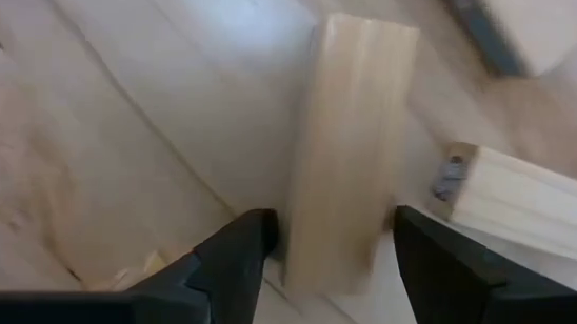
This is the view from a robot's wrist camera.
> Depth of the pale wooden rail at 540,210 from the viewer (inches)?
Roughly 3.9 inches.
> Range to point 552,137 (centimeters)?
Roughly 11.0 centimeters.
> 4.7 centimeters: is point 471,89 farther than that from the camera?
Yep.
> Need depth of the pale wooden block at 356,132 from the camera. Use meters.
Roughly 0.093 meters.
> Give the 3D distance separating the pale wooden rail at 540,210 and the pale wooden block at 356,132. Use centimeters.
Roughly 6.1 centimeters.
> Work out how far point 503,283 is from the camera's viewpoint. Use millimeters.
Roughly 60 millimeters.
